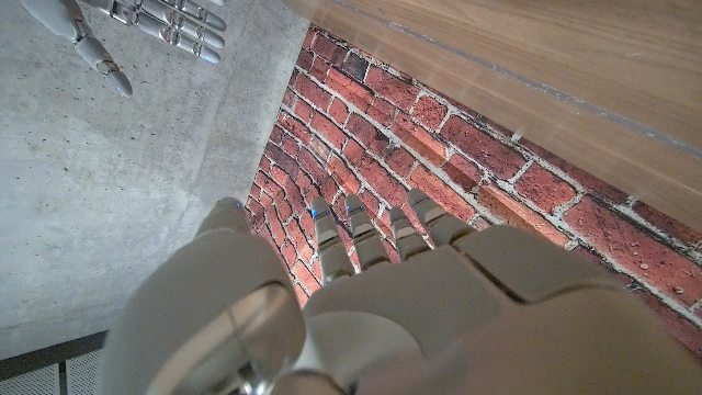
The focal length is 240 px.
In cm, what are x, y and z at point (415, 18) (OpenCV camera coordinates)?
(8.8, -21.7, 31.0)

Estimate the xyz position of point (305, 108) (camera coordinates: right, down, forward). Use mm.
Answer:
(-149, -323, 901)

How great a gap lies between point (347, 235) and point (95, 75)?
81.1cm

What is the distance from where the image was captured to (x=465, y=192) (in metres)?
0.560

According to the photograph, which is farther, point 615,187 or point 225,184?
point 225,184

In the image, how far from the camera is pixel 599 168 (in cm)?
38.1

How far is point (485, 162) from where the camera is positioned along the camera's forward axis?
53.8 centimetres

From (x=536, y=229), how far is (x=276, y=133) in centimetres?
88.9

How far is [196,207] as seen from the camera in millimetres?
1110

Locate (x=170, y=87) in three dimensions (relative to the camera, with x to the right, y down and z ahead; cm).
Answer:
(-56.9, -34.7, 79.3)

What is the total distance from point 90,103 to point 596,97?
1084mm

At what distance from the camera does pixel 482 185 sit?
0.543 meters

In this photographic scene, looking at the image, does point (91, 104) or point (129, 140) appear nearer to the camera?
point (91, 104)

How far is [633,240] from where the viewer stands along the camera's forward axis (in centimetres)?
40.8

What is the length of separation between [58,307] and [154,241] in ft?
1.305

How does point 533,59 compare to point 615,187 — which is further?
point 615,187

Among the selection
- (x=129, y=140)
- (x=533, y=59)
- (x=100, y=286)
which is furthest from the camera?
(x=100, y=286)

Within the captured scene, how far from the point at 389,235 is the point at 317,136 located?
0.429 metres

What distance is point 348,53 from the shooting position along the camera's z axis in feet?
2.538

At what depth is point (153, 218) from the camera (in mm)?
1011

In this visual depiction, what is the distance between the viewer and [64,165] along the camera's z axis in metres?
0.742

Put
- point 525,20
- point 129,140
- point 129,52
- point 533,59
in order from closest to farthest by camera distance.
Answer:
point 525,20, point 533,59, point 129,52, point 129,140

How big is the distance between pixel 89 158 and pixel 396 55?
3.161 feet
